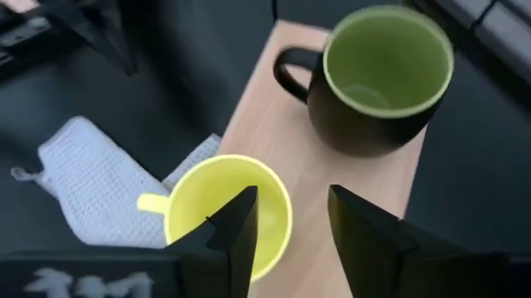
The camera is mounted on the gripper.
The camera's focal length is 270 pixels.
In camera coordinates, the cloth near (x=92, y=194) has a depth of 32.0 centimeters.
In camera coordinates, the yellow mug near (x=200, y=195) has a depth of 20.7 centimeters.
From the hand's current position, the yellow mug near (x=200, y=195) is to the left.
